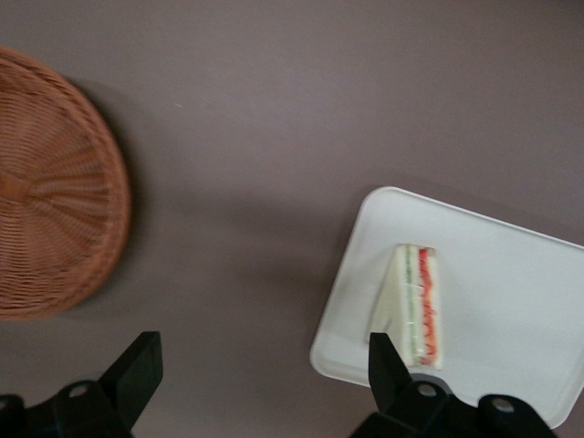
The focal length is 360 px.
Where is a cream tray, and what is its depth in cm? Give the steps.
Position in the image: (520, 292)
Endpoints: (443, 379), (494, 219)
Apparent size = √((494 - 443)² + (379 - 219)²) = 168 px
Real size ≈ 22.7 cm
Distance = focal length × real size / apparent size = 360 × 22.7 / 168 = 48.6 cm
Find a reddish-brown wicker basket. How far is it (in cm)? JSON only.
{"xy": [46, 182], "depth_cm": 40.9}
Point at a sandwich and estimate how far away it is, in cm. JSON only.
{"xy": [415, 306], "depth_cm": 38.3}
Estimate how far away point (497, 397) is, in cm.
9.9
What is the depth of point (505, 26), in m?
0.391
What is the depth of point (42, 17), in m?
0.382
